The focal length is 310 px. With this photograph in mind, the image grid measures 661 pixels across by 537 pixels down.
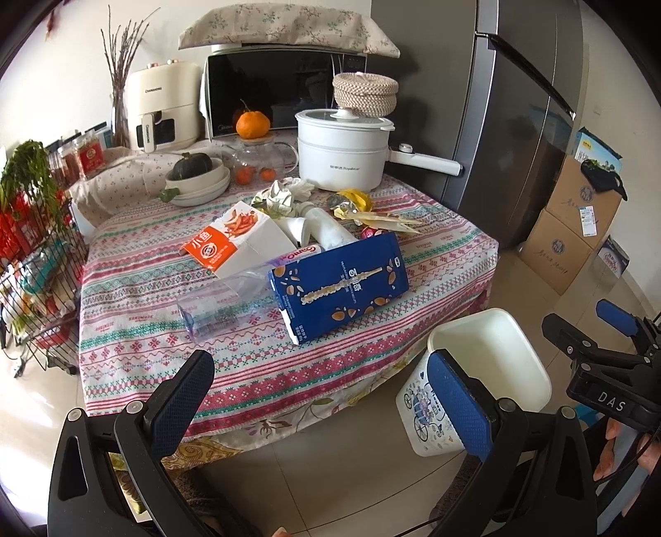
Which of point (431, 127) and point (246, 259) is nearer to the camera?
point (246, 259)

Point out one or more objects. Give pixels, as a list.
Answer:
- crushed clear plastic bottle (215, 305)

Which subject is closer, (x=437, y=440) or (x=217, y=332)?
(x=217, y=332)

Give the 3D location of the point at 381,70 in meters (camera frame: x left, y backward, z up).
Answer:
(-0.219, -0.713, 0.793)

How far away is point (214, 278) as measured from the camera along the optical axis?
37.3 centimetres

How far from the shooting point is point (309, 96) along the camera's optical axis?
592mm

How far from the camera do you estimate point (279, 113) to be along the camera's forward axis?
0.598 metres

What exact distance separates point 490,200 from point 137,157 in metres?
1.106

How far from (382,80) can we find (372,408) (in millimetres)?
804

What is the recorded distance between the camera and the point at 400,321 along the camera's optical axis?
0.338m

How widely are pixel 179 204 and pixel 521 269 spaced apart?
1.362 m

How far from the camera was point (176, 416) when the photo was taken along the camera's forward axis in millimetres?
63

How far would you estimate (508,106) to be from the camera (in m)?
0.439

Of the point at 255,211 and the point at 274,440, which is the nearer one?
the point at 274,440

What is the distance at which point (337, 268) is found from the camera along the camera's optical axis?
309 millimetres

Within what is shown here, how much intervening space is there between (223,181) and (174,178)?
0.399 feet

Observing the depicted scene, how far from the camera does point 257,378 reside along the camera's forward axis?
262 mm

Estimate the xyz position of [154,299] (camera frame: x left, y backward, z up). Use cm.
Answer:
(25.8, -32.9, -3.1)
